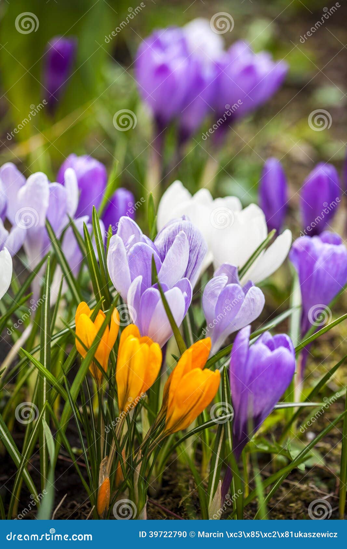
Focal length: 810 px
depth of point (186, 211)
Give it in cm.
The depth of point (186, 211) is 36.2 cm.
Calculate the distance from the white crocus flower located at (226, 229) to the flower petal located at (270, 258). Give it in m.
distance from the white crocus flower located at (226, 229) to the flower petal located at (270, 258) is roughly 0.024 m
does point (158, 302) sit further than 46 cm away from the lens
No.
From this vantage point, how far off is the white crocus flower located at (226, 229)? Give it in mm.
The estimated depth of the white crocus flower located at (226, 229) from the camera is 353 mm.
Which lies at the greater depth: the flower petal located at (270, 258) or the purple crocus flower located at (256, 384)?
Between the purple crocus flower located at (256, 384) and the flower petal located at (270, 258), the one that lies farther from the camera is the flower petal.
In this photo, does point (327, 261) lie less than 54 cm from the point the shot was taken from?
Yes.
